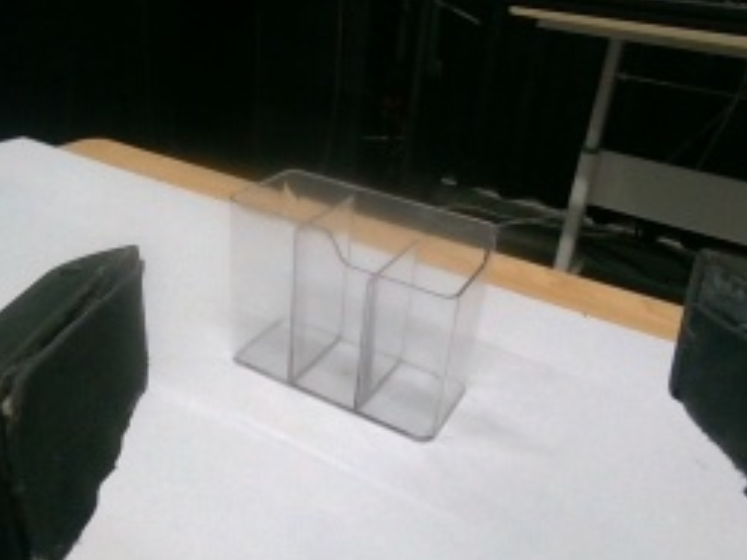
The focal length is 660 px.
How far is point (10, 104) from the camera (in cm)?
139.3
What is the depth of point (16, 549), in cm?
6.8
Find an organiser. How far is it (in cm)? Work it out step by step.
Pixel: (334, 343)
Edge pixels: (321, 396), (377, 192)
Size in the image = √((377 − 321)² + (396 − 192)²) = 212 px
Actual size ≈ 11.4 cm
Distance from the camera = focal length × actual size ÷ size in the image = 660 × 11.4 ÷ 212 = 35.5 cm
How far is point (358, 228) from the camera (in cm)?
36.7
